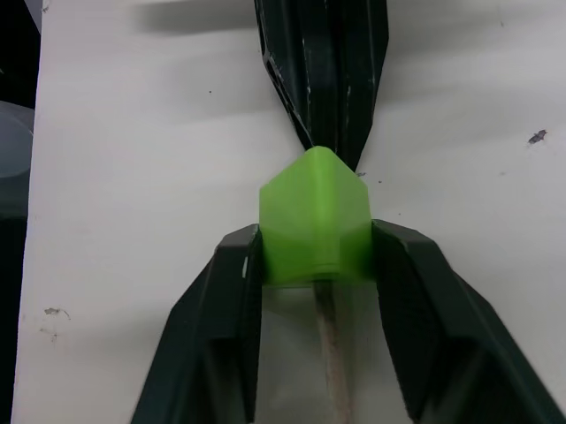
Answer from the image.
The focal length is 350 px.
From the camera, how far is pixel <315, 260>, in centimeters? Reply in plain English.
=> The range from the camera to pixel <315, 260> is 7.4 cm.
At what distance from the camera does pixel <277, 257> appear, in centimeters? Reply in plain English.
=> Seen from the camera, pixel <277, 257> lies at a depth of 8.4 cm.
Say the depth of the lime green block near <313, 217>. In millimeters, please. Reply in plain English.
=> Measured from the camera, the lime green block near <313, 217> is 77 mm away.
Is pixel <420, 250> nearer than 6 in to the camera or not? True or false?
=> true
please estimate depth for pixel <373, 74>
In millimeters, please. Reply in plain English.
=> From where the picture was taken, pixel <373, 74> is about 97 mm away.
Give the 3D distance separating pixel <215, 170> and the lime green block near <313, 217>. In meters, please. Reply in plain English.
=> The straight-line distance between pixel <215, 170> and the lime green block near <313, 217> is 0.043 m.
